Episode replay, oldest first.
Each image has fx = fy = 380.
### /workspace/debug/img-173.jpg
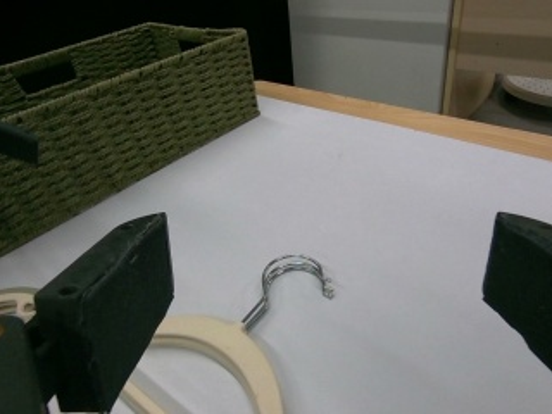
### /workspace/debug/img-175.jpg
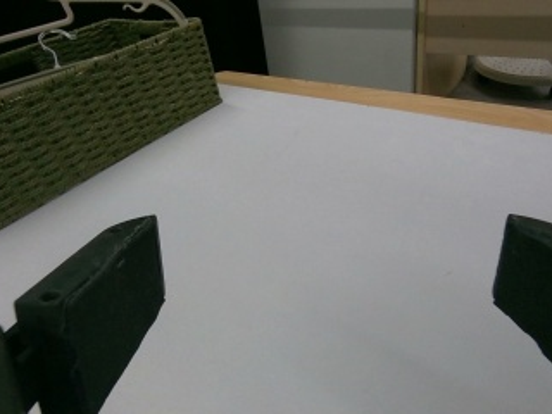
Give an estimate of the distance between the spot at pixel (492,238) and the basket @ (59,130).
445 millimetres
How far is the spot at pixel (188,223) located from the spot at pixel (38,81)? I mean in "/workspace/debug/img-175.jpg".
226 millimetres
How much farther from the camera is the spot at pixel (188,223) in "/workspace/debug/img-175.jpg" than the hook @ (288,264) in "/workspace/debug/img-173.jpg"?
48 millimetres
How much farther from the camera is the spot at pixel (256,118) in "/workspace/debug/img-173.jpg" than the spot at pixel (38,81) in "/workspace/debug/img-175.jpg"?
159 millimetres
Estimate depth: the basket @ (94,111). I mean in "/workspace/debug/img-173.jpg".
399 millimetres
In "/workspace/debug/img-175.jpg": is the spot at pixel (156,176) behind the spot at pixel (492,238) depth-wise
yes
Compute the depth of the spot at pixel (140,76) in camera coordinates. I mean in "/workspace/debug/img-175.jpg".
478 millimetres
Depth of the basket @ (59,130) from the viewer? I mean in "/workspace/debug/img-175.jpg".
427 millimetres
